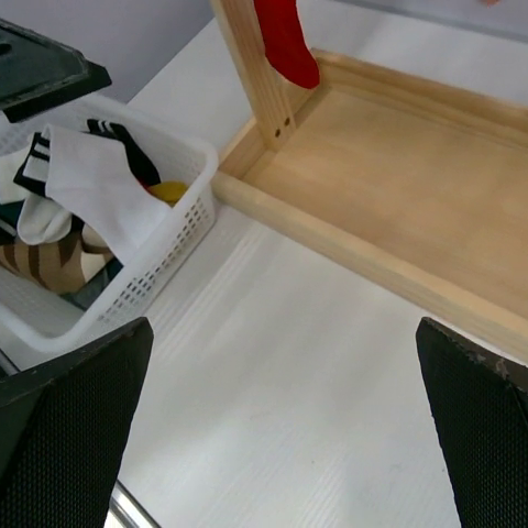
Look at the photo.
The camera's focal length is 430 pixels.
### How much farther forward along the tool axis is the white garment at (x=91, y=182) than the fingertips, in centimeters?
approximately 28.3 centimeters

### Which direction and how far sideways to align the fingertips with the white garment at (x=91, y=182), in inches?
8.3 inches to the left

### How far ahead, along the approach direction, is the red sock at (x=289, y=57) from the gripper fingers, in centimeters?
approximately 35.3 centimeters

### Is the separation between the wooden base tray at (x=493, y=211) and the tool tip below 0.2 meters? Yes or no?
no

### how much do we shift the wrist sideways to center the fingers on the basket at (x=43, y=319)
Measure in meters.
0.252 meters to the left

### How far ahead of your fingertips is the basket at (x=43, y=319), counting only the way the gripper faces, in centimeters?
approximately 16.1 centimeters

